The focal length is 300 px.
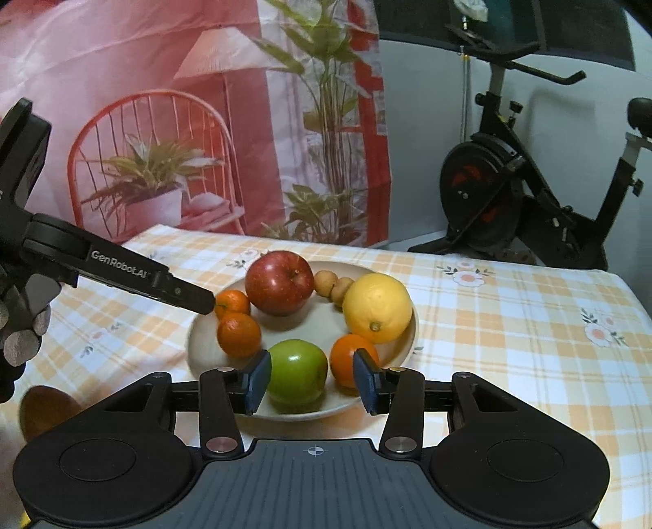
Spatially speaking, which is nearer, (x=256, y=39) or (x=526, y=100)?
(x=256, y=39)

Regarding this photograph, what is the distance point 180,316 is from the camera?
0.321 meters

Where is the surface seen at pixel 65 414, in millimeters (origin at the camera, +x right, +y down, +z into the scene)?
(-186, 99, 157)

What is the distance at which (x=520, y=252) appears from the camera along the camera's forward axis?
3.593 ft

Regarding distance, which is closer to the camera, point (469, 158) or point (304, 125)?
point (304, 125)

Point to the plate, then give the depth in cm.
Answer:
(200, 338), 26.1 cm

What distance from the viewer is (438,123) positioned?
122.8 centimetres

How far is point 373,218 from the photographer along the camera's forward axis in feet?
3.251

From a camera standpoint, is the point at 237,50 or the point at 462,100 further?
the point at 462,100

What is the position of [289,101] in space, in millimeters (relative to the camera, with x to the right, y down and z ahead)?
(-57, -475, 683)

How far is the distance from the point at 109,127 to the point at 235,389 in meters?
0.686

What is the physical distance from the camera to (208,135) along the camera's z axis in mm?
625

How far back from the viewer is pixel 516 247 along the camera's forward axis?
110.0 cm

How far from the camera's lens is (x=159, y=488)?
0.133ft

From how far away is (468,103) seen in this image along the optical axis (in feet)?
3.916

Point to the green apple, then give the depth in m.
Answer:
(298, 377), 0.185 m

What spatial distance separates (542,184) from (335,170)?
2.381 feet

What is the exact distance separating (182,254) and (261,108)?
1.454 ft

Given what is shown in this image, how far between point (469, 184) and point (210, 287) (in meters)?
1.163
